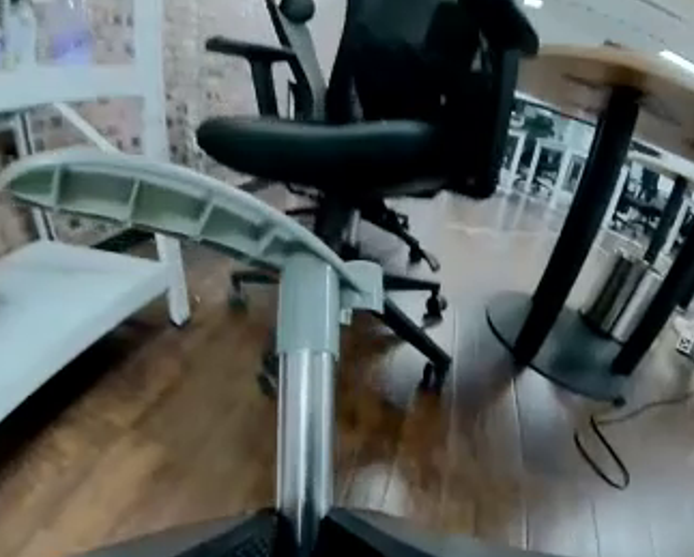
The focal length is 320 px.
The range from the camera to point (200, 319) is 84.0 centimetres.
The estimated distance from point (551, 362) to point (185, 364) is 99.9 centimetres.
Point (551, 362) appears at a camera distance of 87.2 centimetres.
From the lens, point (510, 252) is about 177.1 centimetres away.
The straight-line distance between point (228, 278) and point (443, 224) is 141.0 centimetres.
Of point (566, 530) and point (443, 224), the one nearer the lens is point (566, 530).
From the lens, point (228, 278) is about 108.1 centimetres away.
